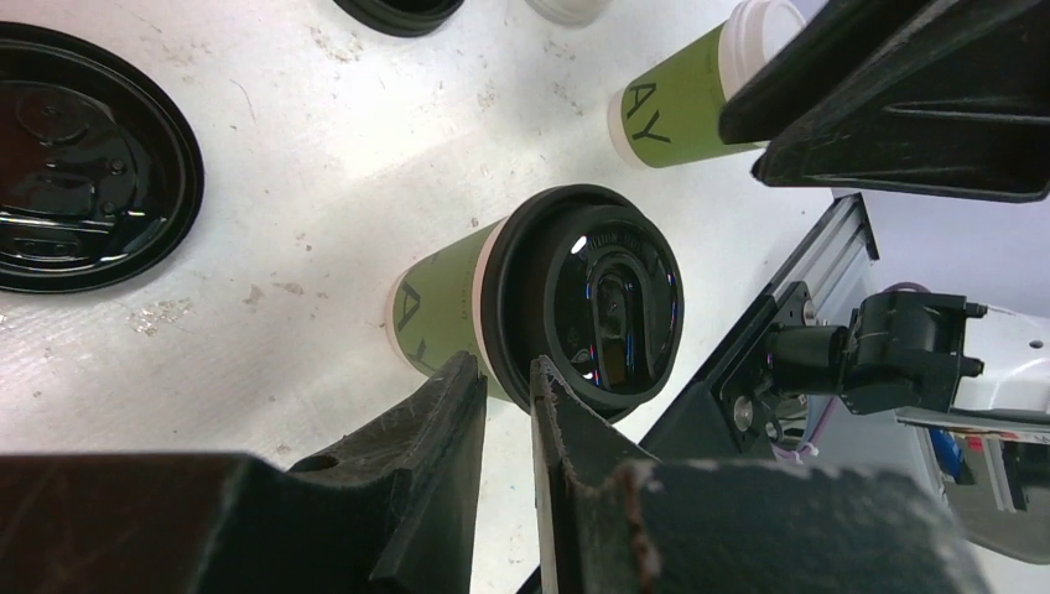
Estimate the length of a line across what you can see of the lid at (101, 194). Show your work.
Real span: about 8.4 cm
Edges: (101, 48), (101, 286)
Span in pixels = 286 - 48 = 238 px
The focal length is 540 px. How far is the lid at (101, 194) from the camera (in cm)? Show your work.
Depth = focal length * real span / span in pixels = 540 * 8.4 / 238 = 19.1 cm
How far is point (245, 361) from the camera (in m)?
0.227
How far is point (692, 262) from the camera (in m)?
0.438
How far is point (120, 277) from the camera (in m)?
0.186
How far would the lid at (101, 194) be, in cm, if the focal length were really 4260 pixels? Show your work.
Depth = focal length * real span / span in pixels = 4260 * 8.4 / 238 = 150.4 cm
